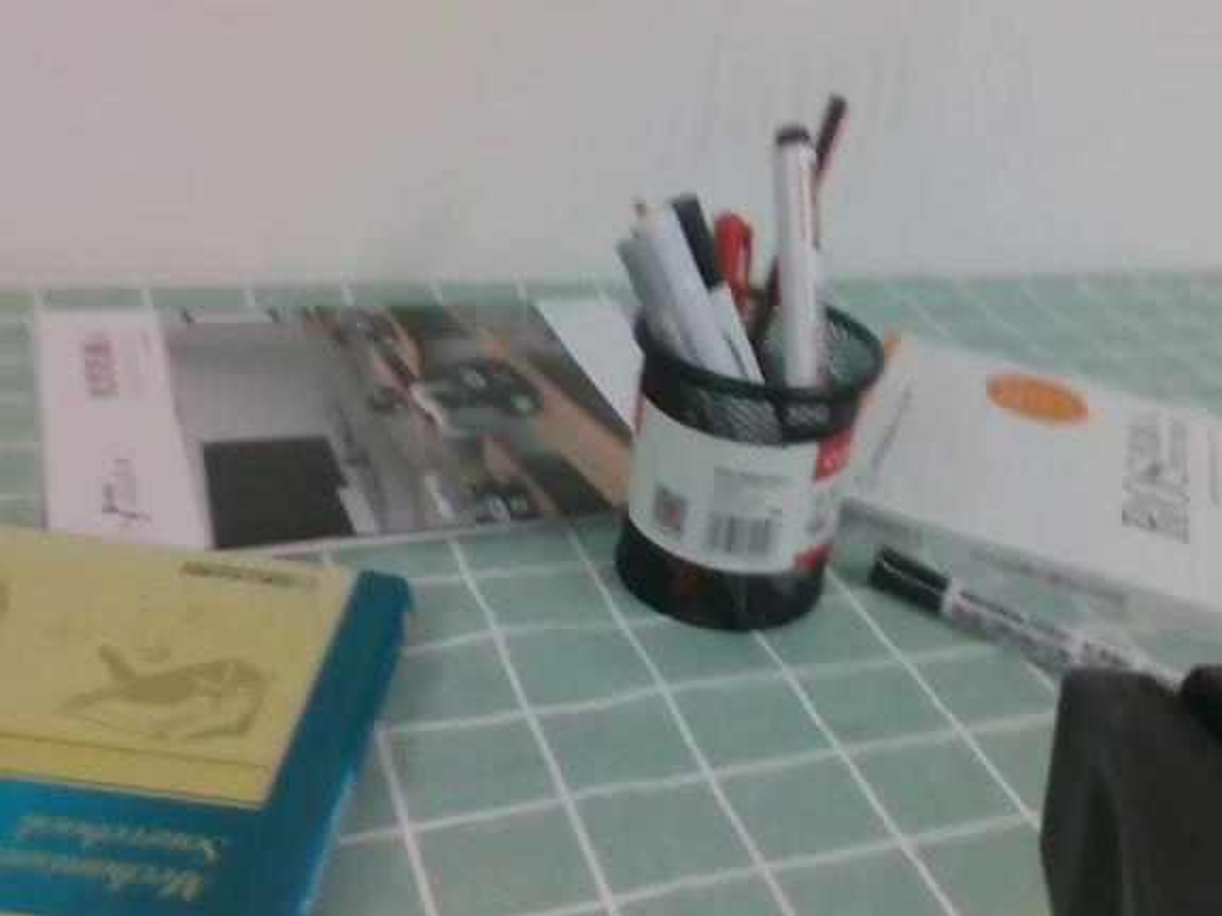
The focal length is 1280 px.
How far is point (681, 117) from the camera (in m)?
0.702
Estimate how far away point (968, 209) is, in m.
0.799
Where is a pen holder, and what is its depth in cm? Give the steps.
Location: (738, 460)
Opposite edges: (631, 454), (845, 476)
Apparent size = √((845 − 631)² + (476 − 454)²) = 215 px
Real size ≈ 8.0 cm
Depth = focal length × real size / apparent size = 1280 × 8.0 / 215 = 47.6 cm
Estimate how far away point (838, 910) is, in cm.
38.2
